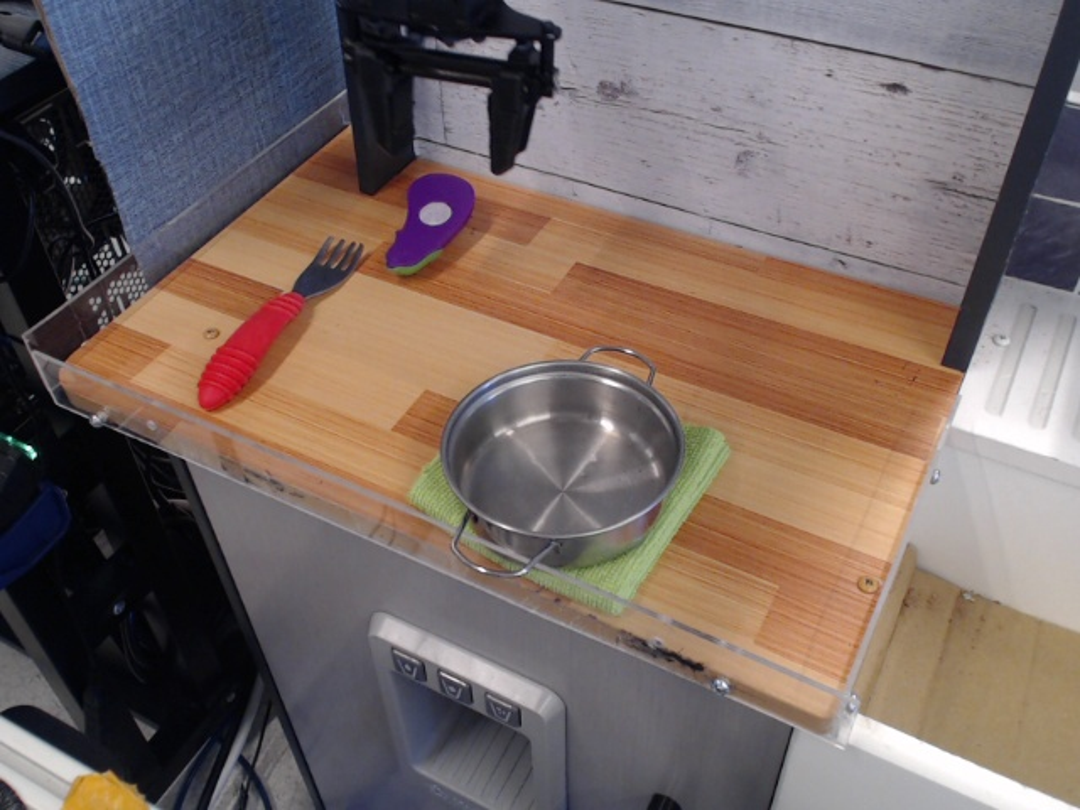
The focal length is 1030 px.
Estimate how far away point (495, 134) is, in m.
0.460
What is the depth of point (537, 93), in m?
0.450
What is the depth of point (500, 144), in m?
0.463
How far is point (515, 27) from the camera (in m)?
0.438
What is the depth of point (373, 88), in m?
0.464
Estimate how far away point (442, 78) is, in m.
0.460
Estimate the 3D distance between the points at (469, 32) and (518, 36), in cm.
2.1
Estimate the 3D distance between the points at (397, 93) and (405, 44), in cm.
2.2
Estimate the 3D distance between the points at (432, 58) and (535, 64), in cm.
4.6
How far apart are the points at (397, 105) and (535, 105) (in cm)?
6.5
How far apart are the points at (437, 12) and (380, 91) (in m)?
0.049
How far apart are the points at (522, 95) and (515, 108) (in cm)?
0.7
